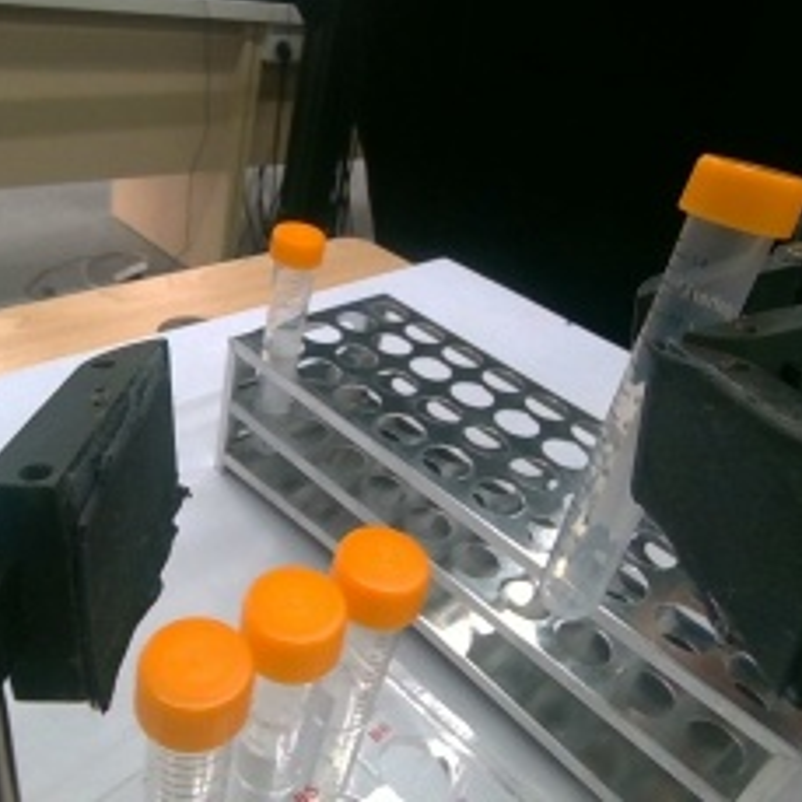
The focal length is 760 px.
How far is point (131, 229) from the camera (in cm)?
234.4
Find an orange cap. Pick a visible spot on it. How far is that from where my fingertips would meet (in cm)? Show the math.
Where the fingertips would meet: at (396, 395), depth ≈ 11.2 cm
Orange cap: at (190, 695), depth ≈ 12.7 cm
Forward = object depth - fingertip depth = 12.7 - 11.2 = 1.5 cm
Right of the fingertips ≈ -3.3 cm
Down from the fingertips ≈ 5.1 cm
Total distance = √(forward² + right² + down²) = √(1.5² + (-3.3)² + 5.1²) = 6.3 cm
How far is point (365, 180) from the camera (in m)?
1.61
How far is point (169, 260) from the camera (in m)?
2.17
